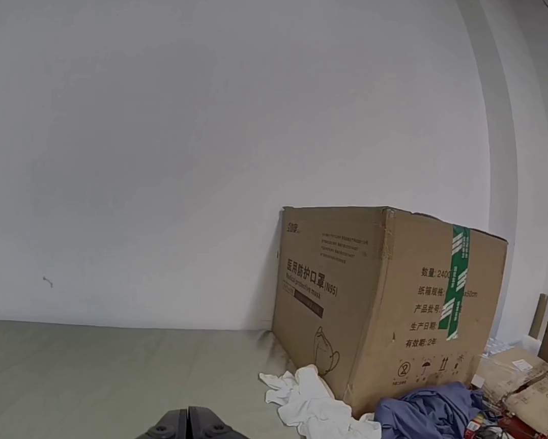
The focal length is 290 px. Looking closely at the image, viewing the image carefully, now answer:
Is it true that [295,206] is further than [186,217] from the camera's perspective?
Yes

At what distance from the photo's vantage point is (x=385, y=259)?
56.8 centimetres

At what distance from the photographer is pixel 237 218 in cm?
109.1

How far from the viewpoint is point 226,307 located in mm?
1082

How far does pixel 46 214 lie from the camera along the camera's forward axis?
855 millimetres

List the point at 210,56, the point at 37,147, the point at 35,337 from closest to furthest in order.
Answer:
the point at 35,337, the point at 37,147, the point at 210,56

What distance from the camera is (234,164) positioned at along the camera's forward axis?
1.085 meters

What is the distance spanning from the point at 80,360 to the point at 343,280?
2.494ft

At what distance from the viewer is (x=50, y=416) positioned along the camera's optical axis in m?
0.368

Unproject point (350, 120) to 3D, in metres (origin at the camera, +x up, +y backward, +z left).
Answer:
(0.436, -1.242, -0.350)

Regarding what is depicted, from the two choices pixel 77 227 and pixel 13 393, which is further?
pixel 77 227

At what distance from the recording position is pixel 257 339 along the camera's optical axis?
0.990m

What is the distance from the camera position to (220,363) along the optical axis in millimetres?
771

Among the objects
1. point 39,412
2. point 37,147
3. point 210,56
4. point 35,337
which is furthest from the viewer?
point 210,56

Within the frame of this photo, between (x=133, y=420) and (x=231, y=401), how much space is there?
0.798 ft

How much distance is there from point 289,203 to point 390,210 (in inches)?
24.09

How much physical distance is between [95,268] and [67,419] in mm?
639

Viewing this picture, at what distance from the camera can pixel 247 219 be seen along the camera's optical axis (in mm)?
1103

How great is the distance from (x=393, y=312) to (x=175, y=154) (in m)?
0.865

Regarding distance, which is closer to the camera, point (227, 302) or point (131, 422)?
point (131, 422)

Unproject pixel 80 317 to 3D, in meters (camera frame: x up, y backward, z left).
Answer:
(-0.360, -0.891, 0.742)

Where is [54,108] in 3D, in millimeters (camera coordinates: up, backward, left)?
(491, -861, 794)

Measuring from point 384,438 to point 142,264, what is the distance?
3.087 ft
